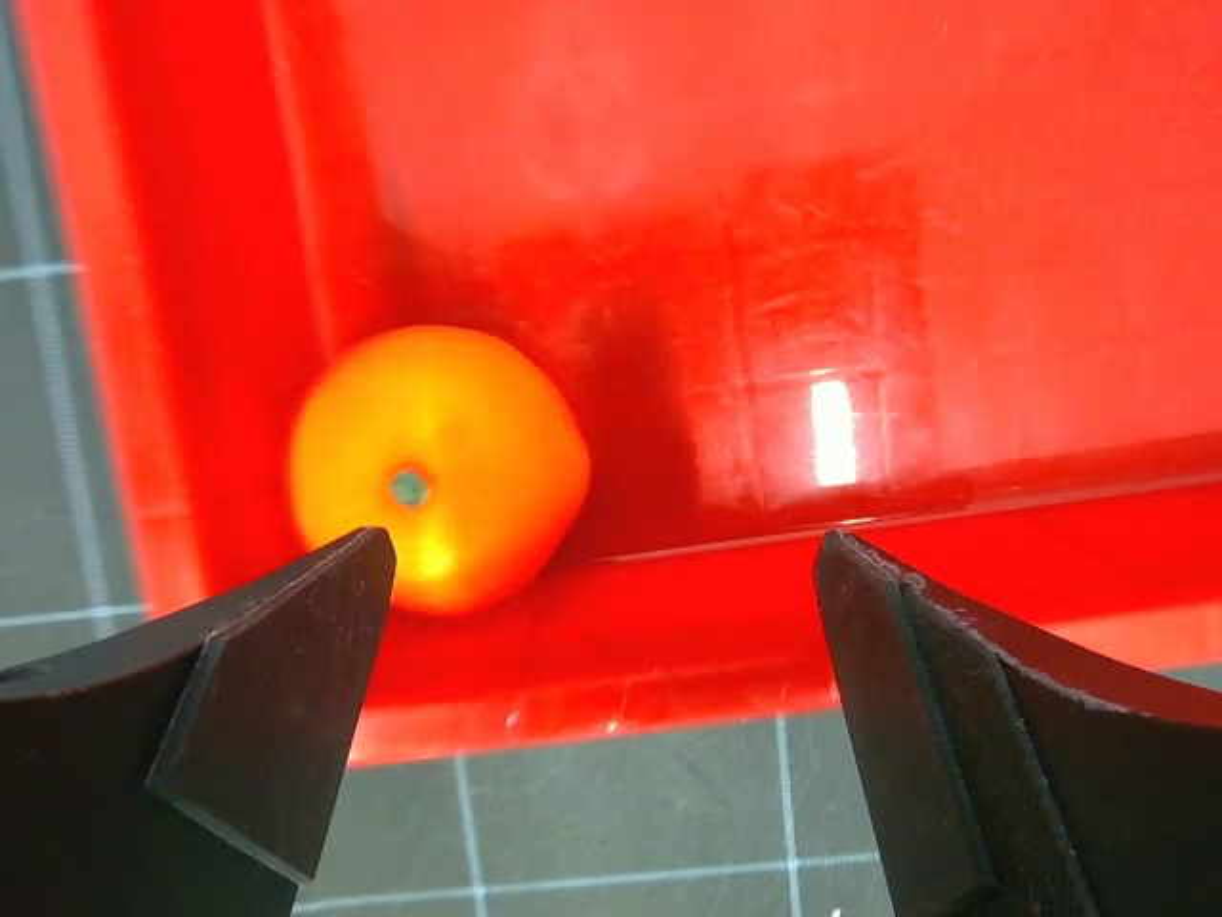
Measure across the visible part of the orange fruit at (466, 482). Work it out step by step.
True size ≈ 6.9 cm
Edge pixels: (316, 382), (556, 543)
Apparent size = sqrt((556 - 316)^2 + (543 - 382)^2) = 289 px
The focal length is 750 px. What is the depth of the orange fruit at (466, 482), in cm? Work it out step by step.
Depth = focal length * true size / apparent size = 750 * 6.9 / 289 = 17.9 cm
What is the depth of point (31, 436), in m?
0.229
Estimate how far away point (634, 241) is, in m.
0.216
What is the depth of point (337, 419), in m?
0.170
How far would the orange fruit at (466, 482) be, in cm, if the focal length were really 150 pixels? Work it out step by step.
Depth = focal length * true size / apparent size = 150 * 6.9 / 289 = 3.6 cm
